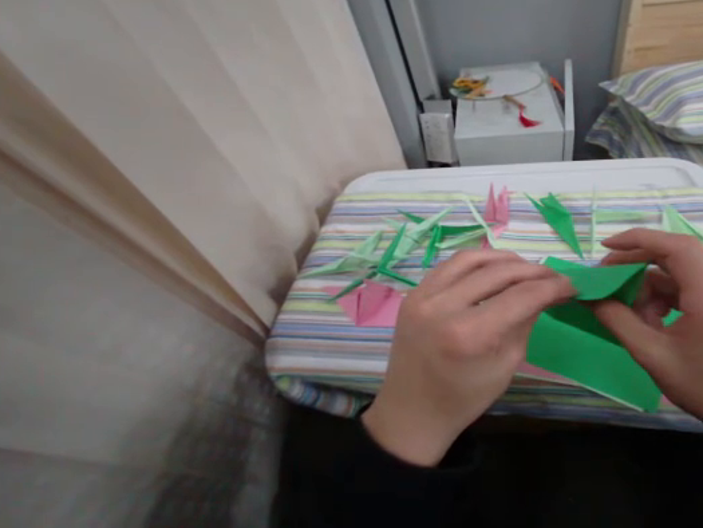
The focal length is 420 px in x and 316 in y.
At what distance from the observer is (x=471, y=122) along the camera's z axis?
2.856 ft

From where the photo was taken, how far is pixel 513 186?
0.510 metres

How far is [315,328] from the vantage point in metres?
0.456

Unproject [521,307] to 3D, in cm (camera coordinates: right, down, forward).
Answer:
(8.0, 2.8, 19.6)

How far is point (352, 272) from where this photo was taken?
48.9 centimetres

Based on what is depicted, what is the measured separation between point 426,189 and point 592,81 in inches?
43.02

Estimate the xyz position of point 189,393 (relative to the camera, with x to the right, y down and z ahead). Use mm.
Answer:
(-122, 135, 425)

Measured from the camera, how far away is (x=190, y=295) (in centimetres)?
39.6

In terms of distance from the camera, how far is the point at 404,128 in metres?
0.959

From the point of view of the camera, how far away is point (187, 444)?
16.59 inches

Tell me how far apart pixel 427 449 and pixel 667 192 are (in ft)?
1.463

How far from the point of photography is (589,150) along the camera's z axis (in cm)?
131.7

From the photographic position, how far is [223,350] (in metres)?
0.470

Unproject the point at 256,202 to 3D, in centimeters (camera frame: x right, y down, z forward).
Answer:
(-8.5, -7.9, 43.1)
